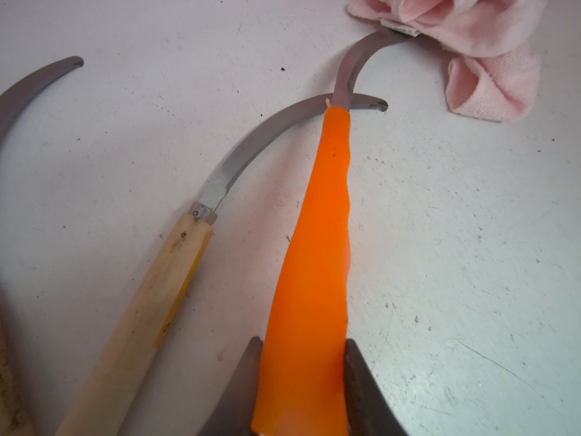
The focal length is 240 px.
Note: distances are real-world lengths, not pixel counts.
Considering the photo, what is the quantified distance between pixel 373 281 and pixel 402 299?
2.1cm

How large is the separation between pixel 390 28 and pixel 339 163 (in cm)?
17.6

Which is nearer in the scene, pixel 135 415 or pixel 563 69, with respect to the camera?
pixel 135 415

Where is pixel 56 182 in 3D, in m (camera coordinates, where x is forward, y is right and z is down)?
(0.161, -0.151, -0.022)

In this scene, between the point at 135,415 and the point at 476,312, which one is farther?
the point at 476,312

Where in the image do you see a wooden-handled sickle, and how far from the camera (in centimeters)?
(159, 286), 12.9 centimeters

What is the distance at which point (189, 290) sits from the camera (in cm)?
14.9

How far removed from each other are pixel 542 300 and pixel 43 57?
39.4 cm

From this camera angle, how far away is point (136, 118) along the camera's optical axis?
17.7 cm

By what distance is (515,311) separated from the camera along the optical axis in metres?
0.159

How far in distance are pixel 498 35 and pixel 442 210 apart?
0.138 metres

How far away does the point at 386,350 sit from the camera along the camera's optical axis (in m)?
0.148

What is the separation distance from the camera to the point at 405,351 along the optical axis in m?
0.148

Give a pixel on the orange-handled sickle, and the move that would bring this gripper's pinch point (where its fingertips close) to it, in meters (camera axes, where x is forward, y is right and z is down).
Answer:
(321, 226), offset (0.005, 0.010, -0.046)

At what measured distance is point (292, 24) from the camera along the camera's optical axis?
212 mm

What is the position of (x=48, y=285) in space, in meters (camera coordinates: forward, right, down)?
(0.145, -0.139, 0.036)

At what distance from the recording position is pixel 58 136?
170 millimetres

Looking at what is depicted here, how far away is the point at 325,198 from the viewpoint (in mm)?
109

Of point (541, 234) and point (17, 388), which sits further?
point (541, 234)
